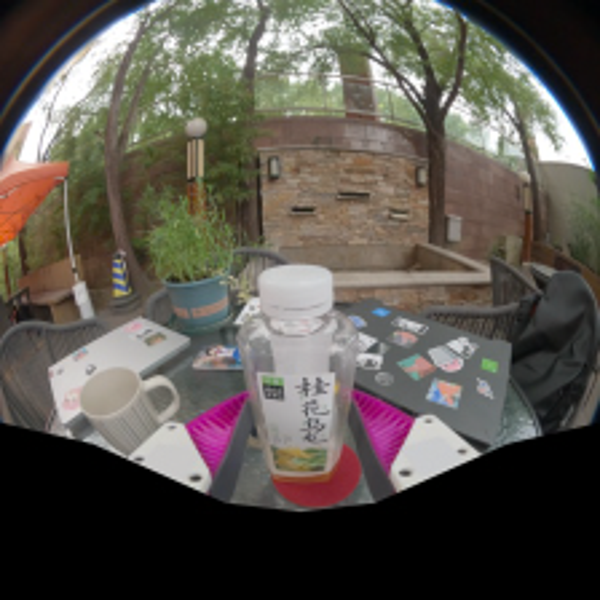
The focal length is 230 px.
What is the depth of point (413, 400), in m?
0.231
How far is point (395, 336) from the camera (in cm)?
37.2
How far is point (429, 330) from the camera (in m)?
0.378
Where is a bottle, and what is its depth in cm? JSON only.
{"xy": [298, 352], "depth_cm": 10.0}
